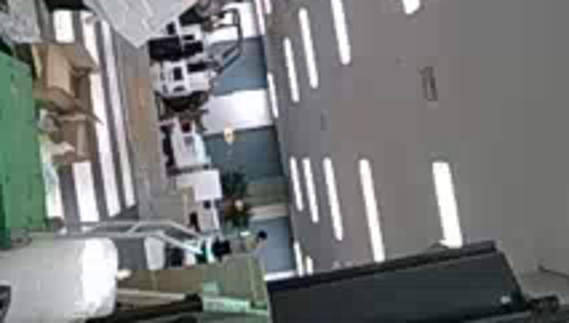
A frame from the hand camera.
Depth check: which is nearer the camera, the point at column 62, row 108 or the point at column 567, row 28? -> point at column 567, row 28
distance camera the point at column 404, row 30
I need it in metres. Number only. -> 4.80
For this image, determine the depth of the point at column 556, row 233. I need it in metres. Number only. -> 3.15
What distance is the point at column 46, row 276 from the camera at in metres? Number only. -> 2.22
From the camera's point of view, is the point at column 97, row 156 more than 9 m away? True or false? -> false
